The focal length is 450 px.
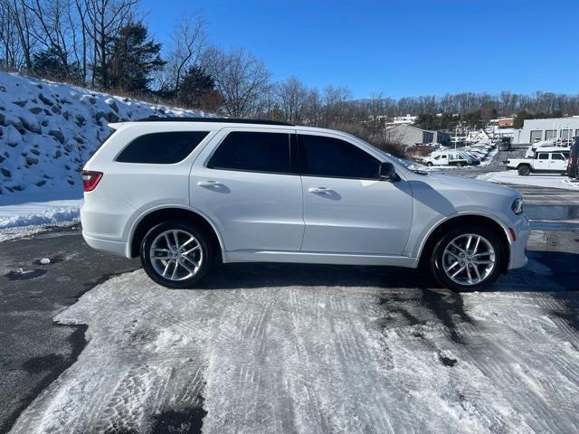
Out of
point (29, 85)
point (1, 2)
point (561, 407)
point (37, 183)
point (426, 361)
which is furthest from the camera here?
point (1, 2)

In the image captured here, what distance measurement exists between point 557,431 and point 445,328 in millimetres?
1386

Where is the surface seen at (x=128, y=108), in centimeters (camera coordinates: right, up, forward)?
(-688, 467, 1909)

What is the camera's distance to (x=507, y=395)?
9.47 ft

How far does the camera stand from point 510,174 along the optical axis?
106 feet

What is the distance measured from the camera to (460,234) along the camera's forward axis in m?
4.72

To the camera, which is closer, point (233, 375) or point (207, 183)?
point (233, 375)

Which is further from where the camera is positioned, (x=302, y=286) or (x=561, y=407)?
(x=302, y=286)

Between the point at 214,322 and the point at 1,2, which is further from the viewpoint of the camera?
the point at 1,2

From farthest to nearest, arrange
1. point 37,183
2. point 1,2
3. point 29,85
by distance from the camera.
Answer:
point 1,2
point 29,85
point 37,183

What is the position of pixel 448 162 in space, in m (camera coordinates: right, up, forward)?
(19.25, 6.63, 54.00)

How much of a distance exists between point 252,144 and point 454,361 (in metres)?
2.86

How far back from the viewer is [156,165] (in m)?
4.67

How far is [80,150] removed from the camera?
14.9m

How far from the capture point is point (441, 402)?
2.79m

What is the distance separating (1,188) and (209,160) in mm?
8823

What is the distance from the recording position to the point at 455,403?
9.12ft

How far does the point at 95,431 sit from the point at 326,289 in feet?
9.06

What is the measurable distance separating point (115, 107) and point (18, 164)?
21.9ft

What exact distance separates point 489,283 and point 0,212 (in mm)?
9054

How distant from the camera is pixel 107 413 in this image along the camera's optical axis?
8.79ft

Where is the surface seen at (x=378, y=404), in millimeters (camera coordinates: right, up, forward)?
(556, -1171, 2779)

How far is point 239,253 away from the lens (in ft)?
15.5
